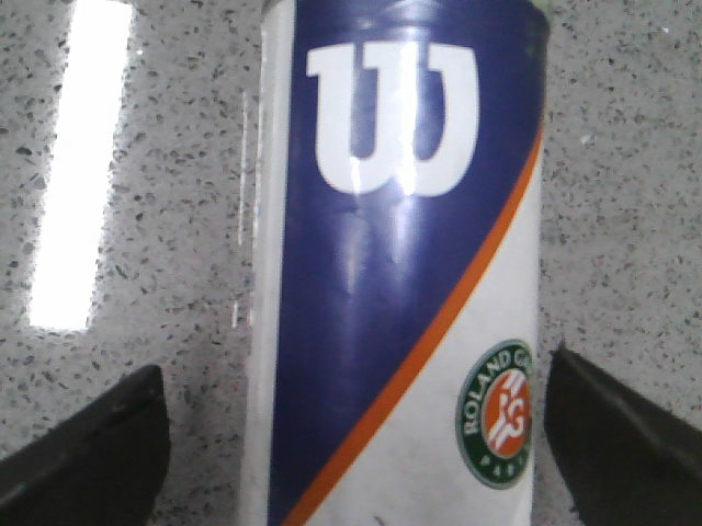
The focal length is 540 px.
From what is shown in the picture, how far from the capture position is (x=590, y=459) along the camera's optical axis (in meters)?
0.08

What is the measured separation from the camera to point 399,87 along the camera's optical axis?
98 mm

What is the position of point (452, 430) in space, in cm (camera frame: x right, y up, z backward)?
(1.9, -3.3, -9.9)

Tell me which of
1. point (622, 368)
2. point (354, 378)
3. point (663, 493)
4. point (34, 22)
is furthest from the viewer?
point (622, 368)

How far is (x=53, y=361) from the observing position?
15.3 cm

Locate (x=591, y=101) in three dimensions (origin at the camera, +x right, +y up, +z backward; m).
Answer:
(0.092, 0.056, -0.205)

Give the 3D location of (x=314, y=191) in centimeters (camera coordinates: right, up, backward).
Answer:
(-0.6, 1.1, -10.1)

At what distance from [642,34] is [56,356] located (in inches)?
9.26

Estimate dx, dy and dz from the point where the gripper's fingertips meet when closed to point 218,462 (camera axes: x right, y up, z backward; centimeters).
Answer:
(-4.2, -3.3, -4.9)

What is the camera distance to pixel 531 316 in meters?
0.11

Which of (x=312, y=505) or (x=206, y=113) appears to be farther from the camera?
(x=206, y=113)

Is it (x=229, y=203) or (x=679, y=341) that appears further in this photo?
(x=679, y=341)

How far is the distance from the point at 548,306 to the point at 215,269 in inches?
4.71

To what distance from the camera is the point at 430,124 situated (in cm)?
9.9

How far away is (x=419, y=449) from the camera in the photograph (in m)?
0.10

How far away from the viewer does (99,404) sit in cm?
8.6

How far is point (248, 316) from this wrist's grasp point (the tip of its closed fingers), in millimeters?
63

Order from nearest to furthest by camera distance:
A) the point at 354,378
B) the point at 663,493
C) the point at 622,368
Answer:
the point at 663,493, the point at 354,378, the point at 622,368

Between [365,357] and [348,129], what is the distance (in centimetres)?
4.2

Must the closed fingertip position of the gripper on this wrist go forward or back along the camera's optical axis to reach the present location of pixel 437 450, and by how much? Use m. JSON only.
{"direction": "back", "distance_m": 0.019}

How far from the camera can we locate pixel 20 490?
0.07m

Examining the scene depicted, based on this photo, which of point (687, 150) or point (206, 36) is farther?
point (687, 150)

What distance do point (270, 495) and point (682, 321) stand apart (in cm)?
18.7

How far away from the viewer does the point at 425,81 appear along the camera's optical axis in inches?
3.88

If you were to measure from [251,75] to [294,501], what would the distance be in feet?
0.41

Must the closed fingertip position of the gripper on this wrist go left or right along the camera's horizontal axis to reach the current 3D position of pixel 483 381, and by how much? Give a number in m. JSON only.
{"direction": "right", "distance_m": 0.022}

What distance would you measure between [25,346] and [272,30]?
11.1 centimetres
